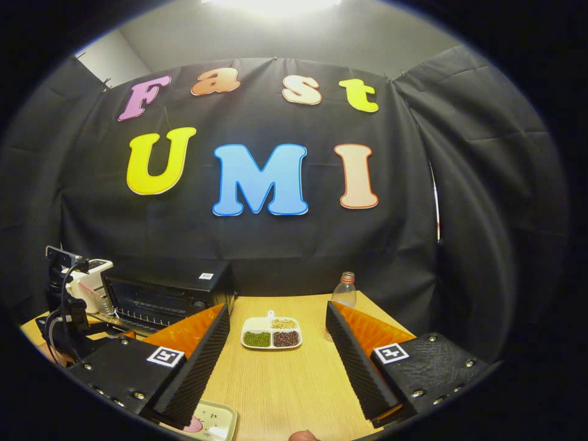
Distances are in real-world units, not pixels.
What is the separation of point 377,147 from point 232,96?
2.276 ft

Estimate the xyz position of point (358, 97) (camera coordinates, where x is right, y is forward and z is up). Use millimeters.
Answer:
(351, 784, 721)

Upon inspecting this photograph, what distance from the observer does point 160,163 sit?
618 mm

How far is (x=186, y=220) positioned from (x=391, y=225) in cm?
81.1

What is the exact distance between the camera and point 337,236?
2.364ft

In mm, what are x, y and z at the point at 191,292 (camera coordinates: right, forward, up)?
(-214, 349, -174)

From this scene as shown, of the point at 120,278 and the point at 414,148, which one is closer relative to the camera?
the point at 120,278

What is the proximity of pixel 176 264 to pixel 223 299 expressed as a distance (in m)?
0.190

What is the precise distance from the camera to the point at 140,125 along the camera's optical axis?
0.592m

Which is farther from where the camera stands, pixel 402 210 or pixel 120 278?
pixel 402 210

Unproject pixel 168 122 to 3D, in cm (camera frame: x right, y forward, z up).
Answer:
(-53.6, 62.5, 50.2)

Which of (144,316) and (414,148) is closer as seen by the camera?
(144,316)

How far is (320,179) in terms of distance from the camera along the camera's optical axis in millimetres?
717

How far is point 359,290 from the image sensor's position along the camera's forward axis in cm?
73.2

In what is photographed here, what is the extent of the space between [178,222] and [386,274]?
86.7cm

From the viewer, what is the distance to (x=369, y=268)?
0.739 m

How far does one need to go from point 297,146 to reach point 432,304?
42.42 inches

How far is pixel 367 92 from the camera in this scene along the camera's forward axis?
2.620ft

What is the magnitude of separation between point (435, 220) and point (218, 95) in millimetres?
1192

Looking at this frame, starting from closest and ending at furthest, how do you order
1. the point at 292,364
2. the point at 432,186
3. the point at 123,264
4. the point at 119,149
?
the point at 292,364 → the point at 123,264 → the point at 119,149 → the point at 432,186

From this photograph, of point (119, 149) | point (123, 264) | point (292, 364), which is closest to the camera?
point (292, 364)

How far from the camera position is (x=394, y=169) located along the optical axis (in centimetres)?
77.1

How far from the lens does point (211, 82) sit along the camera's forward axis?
67.2cm
